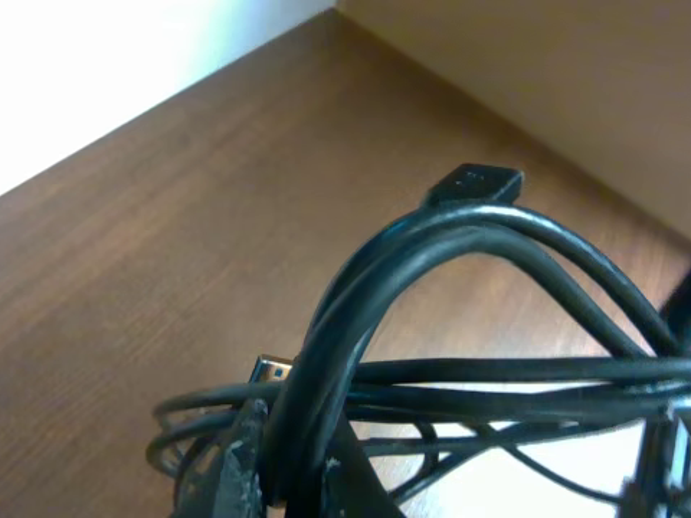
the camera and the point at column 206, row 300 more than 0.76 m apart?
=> No
